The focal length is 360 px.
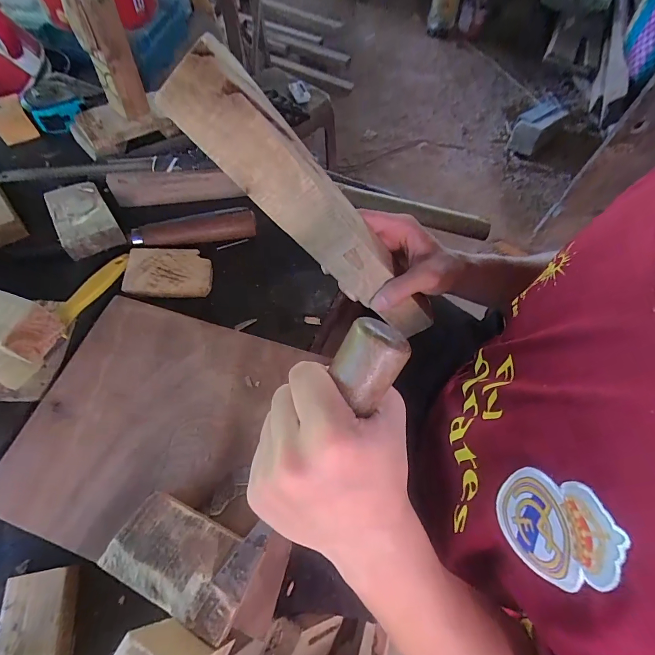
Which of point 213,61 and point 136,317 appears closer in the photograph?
point 213,61

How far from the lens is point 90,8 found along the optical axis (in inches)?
14.85

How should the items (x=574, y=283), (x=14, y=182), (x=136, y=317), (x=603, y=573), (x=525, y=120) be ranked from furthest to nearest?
(x=525, y=120), (x=14, y=182), (x=136, y=317), (x=574, y=283), (x=603, y=573)

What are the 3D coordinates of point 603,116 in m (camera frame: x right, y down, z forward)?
(1.544, -1.179, 2.026)

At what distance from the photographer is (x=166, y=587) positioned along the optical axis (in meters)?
0.26

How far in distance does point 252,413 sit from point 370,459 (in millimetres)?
194

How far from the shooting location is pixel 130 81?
45.2cm

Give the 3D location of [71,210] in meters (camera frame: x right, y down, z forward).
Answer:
(-0.296, -0.135, 0.419)

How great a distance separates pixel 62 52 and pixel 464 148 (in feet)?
5.24

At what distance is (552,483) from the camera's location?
18.8 centimetres

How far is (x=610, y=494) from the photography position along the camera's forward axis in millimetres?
160

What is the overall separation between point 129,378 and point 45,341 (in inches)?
3.49

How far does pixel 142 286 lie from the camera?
1.307 ft

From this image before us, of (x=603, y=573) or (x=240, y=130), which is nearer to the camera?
(x=603, y=573)

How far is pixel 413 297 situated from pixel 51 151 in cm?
54.3

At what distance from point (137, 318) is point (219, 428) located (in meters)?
0.15

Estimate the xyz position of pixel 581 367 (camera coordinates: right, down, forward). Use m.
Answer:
(0.136, 0.022, 0.194)

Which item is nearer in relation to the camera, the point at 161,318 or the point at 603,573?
the point at 603,573

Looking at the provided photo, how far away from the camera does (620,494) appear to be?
157mm

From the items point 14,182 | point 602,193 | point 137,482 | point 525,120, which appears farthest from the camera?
point 525,120

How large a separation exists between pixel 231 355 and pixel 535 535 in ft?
0.94

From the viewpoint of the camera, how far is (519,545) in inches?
8.12

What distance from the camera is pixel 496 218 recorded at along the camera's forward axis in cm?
186.4
